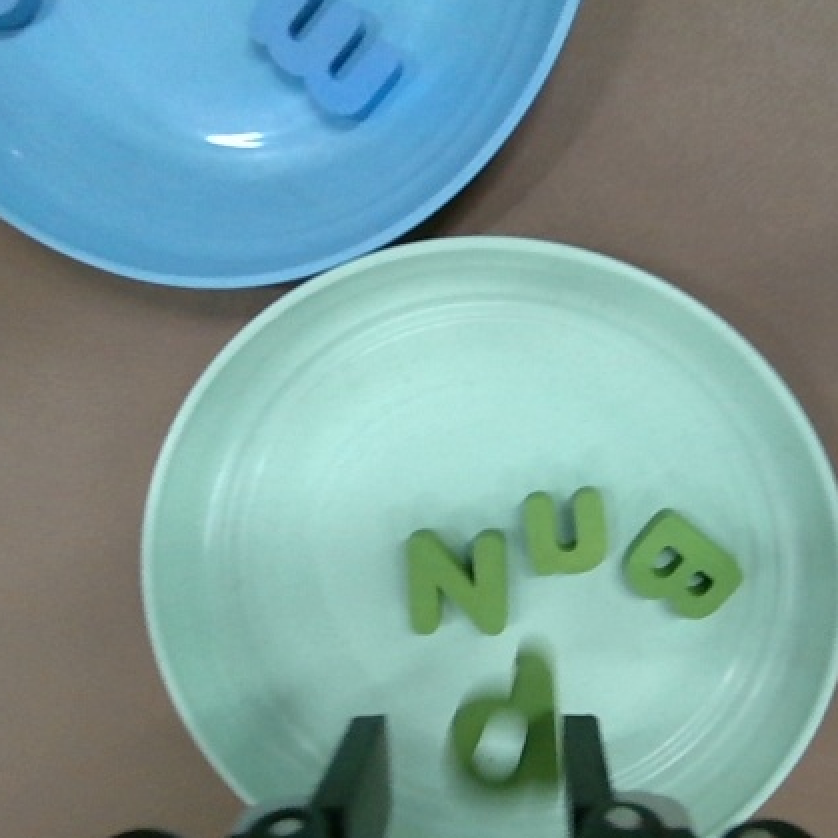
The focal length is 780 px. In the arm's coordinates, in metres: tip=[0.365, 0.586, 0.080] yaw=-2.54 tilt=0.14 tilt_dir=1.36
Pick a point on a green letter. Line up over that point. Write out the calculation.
Green letter: at (677, 567)
Where the gripper would land: (509, 621)
Gap right in the picture ≈ 0.049 m
Gap up in the picture ≈ 0.018 m
Picture right, in the arm's axes = (cos(yaw), sin(yaw)) = (cos(-2.54), sin(-2.54)) = (-0.824, -0.566)
Picture up, in the arm's axes = (-sin(yaw), cos(yaw)) = (0.566, -0.824)
Move = gap right · picture right + gap up · picture up = 0.049 · (-0.824, -0.566) + 0.018 · (0.566, -0.824) = (-0.030, -0.043) m
Goal = tip + move = (0.365, 0.586) + (-0.030, -0.043) = (0.335, 0.543) m
Length of the move = √((-0.030)² + (-0.043)²) = 0.052 m
Lined up already (within 0.02 m)? 0.052 ≥ 0.02, so no
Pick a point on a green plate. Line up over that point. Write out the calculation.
Green plate: at (433, 383)
Where the gripper would land: (509, 621)
Gap right in the picture ≈ -0.022 m
Gap up in the picture ≈ 0.071 m
Picture right, in the arm's axes = (cos(yaw), sin(yaw)) = (cos(-2.54), sin(-2.54)) = (-0.824, -0.566)
Picture up, in the arm's axes = (-sin(yaw), cos(yaw)) = (0.566, -0.824)
Move = gap right · picture right + gap up · picture up = -0.022 · (-0.824, -0.566) + 0.071 · (0.566, -0.824) = (0.058, -0.046) m
Goal = tip + move = (0.365, 0.586) + (0.058, -0.046) = (0.423, 0.540) m
Length of the move = √(0.058² + (-0.046)²) = 0.074 m
Lined up already (within 0.02 m)? 0.074 ≥ 0.02, so no
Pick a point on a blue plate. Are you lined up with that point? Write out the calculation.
Blue plate: at (127, 127)
Where the gripper would land: (509, 621)
Gap right in the picture ≈ -0.107 m
Gap up in the picture ≈ 0.143 m
Picture right, in the arm's axes = (cos(yaw), sin(yaw)) = (cos(-2.54), sin(-2.54)) = (-0.824, -0.566)
Picture up, in the arm's axes = (-sin(yaw), cos(yaw)) = (0.566, -0.824)
Move = gap right · picture right + gap up · picture up = -0.107 · (-0.824, -0.566) + 0.143 · (0.566, -0.824) = (0.169, -0.057) m
Goal = tip + move = (0.365, 0.586) + (0.169, -0.057) = (0.534, 0.529) m
Length of the move = √(0.169² + (-0.057)²) = 0.178 m
Lined up (within 0.02 m)? 0.178 ≥ 0.02, so no
